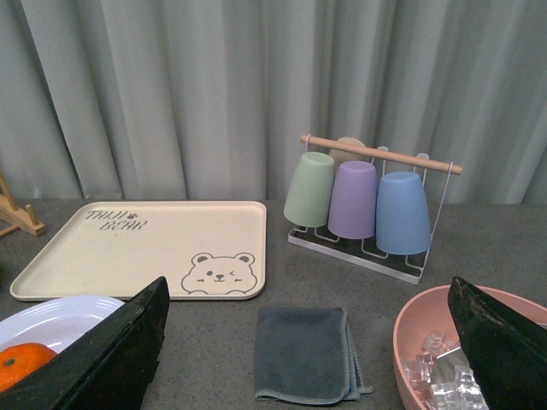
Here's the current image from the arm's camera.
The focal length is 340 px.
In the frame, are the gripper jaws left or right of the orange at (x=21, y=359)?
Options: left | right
right
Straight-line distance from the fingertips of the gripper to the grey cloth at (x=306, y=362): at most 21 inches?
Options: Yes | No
Yes
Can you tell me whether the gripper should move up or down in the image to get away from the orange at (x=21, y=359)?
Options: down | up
up
